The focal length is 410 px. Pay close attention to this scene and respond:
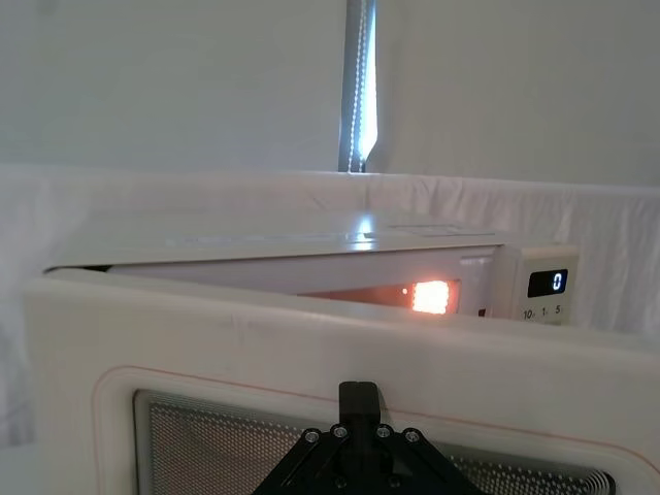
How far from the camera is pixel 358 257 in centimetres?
29.2

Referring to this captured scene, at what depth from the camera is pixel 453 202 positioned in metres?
0.749

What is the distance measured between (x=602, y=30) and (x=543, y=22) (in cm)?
21.1

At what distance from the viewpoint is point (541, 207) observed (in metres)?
0.855

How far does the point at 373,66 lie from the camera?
0.872 meters

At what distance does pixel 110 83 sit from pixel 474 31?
0.783m

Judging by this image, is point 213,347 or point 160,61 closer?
point 213,347

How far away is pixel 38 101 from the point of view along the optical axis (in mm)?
670

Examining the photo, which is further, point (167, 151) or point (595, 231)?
point (595, 231)

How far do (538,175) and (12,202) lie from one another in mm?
1150

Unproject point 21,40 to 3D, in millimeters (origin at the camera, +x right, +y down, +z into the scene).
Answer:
(-495, -326, 643)

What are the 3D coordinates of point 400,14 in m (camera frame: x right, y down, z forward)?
(0.143, -0.495, 0.867)

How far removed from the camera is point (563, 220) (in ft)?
2.929

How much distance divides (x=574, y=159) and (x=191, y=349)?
1267 millimetres

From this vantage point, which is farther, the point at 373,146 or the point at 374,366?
the point at 373,146

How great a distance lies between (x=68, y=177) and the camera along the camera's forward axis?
48.9 cm

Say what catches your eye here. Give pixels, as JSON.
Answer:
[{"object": "mesh", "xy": [222, 446]}]

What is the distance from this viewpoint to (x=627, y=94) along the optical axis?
1.175 meters
